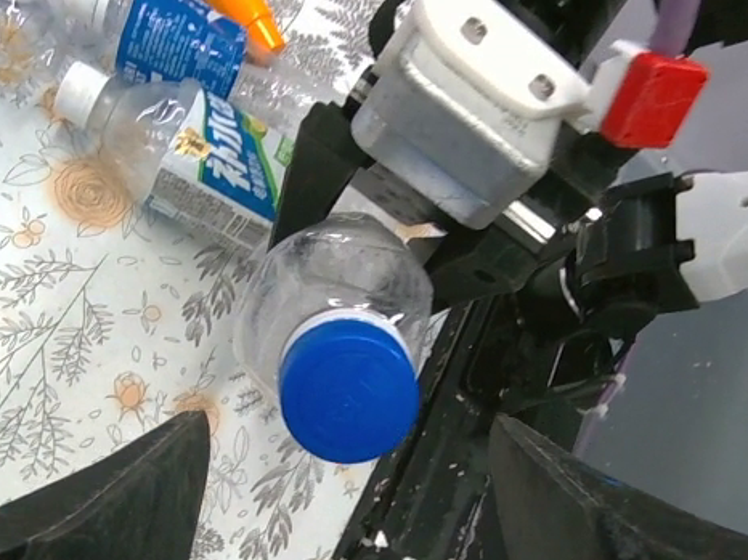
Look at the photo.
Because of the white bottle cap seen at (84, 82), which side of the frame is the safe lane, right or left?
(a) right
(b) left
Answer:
(a)
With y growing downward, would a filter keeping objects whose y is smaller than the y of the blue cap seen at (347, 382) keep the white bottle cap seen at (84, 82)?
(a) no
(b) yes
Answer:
(b)
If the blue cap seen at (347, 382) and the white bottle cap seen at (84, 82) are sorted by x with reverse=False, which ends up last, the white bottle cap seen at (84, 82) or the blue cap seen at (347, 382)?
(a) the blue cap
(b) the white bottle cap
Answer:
(a)
